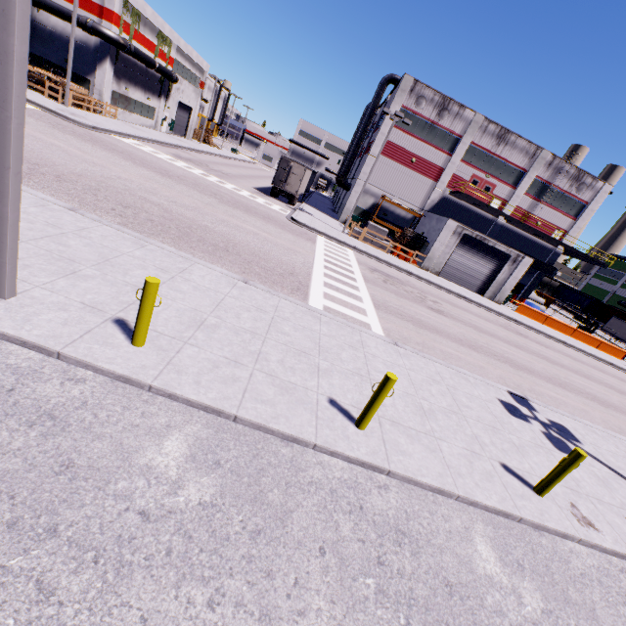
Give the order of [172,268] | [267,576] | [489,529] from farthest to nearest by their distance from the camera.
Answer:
1. [172,268]
2. [489,529]
3. [267,576]

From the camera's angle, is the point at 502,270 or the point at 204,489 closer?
the point at 204,489

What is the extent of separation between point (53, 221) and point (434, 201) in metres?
34.5

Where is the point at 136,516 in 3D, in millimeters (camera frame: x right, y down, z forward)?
(-1790, 2068, 3174)

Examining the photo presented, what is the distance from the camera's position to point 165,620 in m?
2.62

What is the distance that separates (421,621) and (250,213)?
1976 centimetres

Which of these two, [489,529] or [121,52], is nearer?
[489,529]

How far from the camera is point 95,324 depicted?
5109 mm

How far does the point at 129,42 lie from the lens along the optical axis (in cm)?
2970

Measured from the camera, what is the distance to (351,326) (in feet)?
31.5

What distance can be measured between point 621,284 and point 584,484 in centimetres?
9007

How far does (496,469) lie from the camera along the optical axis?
20.5 feet

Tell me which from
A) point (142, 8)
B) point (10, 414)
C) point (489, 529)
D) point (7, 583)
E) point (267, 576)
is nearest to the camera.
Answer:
point (7, 583)

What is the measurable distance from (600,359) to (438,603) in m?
33.3

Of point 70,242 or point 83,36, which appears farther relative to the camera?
point 83,36

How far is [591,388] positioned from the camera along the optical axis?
16844 mm

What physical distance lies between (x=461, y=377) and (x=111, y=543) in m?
9.44

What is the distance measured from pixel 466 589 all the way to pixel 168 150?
36372mm

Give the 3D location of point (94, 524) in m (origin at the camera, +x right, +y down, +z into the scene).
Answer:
(-2.08, 2.02, 2.98)

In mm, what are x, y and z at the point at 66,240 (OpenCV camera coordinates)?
(-5560, -1641, 7047)

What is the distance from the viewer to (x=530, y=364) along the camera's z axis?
15984mm

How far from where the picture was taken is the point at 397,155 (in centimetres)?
3275

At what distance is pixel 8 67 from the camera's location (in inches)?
142
